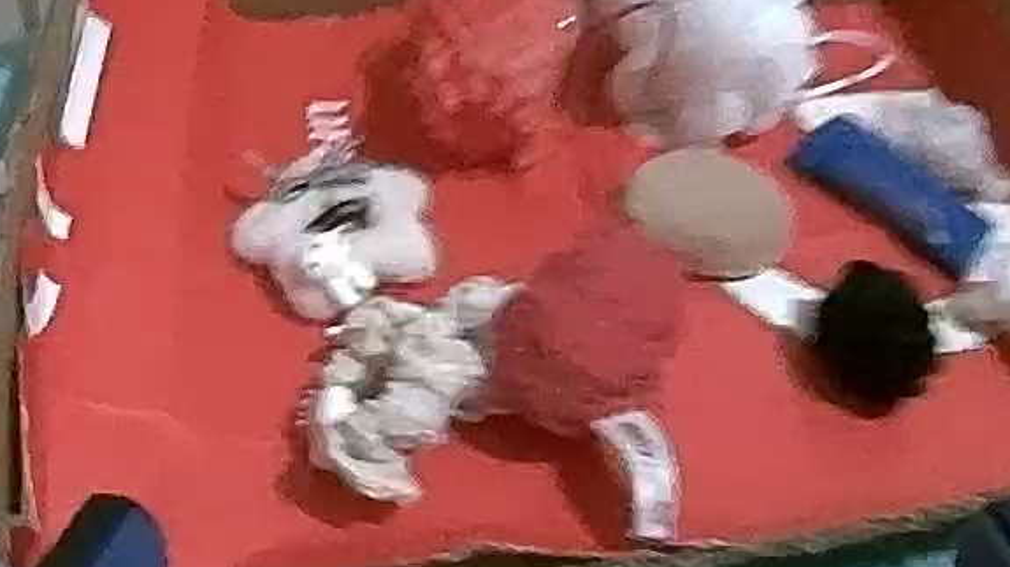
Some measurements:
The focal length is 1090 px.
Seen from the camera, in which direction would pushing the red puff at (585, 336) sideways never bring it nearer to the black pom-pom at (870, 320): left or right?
left
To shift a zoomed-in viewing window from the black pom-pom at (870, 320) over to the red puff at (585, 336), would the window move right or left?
left
